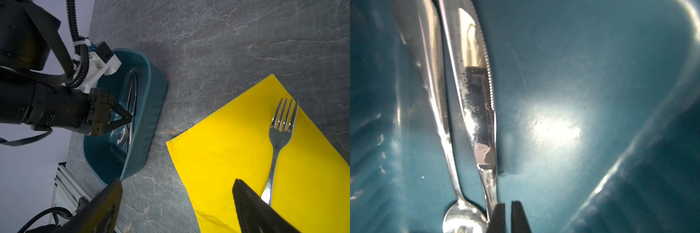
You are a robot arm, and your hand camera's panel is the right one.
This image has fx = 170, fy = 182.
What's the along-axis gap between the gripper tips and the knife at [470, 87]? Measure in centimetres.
Still 1.2 centimetres.
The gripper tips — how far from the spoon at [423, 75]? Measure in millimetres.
Approximately 81 millimetres.
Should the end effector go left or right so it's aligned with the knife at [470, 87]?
Left.
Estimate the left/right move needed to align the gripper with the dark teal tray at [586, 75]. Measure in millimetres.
Should be 39 millimetres right.
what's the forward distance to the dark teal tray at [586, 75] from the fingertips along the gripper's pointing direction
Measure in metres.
Still 0.016 metres.
